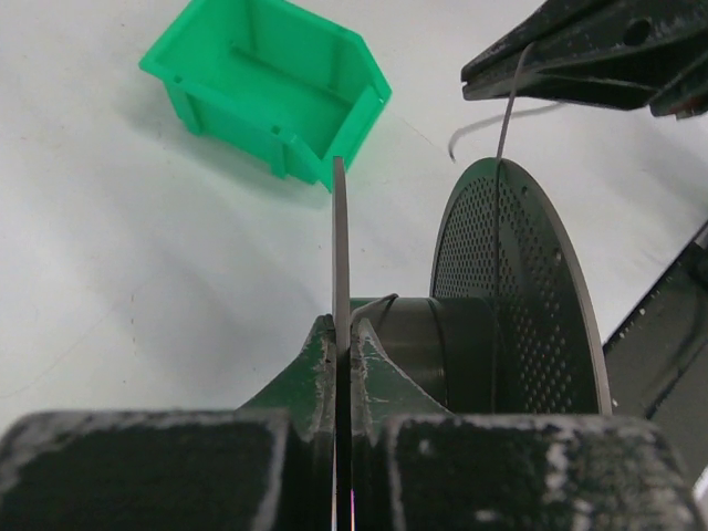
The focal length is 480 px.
| the point at (401, 258) depth | 42.8 cm |
| the point at (61, 257) depth | 39.7 cm |
| depth order the point at (532, 331) vs the point at (384, 402) - farther | the point at (532, 331) |
